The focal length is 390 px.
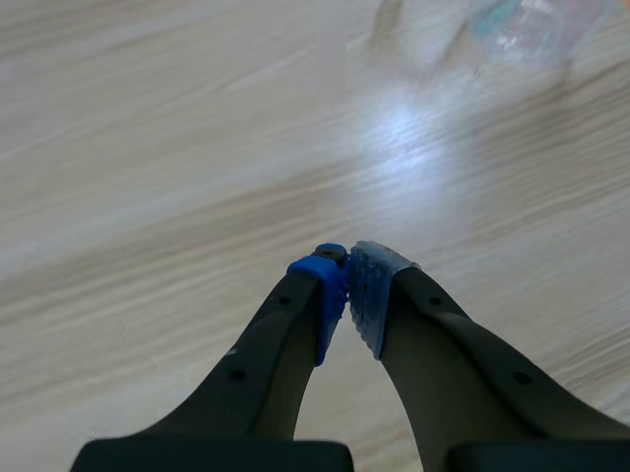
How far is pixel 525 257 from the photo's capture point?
21.4 cm

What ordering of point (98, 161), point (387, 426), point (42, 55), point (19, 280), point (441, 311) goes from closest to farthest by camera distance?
point (441, 311), point (387, 426), point (19, 280), point (98, 161), point (42, 55)

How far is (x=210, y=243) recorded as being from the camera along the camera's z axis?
22.0cm

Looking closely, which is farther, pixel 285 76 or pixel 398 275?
pixel 285 76

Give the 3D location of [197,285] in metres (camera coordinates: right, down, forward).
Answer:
(-0.067, 0.023, 0.213)

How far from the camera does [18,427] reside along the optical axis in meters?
0.195

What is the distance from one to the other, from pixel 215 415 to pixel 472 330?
5.3cm

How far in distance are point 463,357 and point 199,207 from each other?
186mm

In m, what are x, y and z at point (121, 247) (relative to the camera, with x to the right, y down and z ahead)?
(-0.112, 0.002, 0.220)

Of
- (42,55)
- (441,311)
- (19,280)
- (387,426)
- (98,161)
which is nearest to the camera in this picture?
(441,311)

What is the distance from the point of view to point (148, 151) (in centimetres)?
23.7

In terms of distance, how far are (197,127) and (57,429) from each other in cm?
18.3

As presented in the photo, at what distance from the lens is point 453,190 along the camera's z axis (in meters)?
0.226

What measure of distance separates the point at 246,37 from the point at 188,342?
20.2 cm

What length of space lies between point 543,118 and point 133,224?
0.844ft

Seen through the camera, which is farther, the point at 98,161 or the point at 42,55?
the point at 42,55

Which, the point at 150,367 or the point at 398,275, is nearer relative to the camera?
the point at 398,275

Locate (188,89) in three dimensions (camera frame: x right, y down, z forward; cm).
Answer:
(-8.4, -10.0, 25.0)

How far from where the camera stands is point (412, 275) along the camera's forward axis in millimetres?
103

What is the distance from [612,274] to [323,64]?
21.3 centimetres

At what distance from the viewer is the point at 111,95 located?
0.249m

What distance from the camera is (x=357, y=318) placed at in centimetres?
12.8

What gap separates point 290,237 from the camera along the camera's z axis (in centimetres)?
22.0
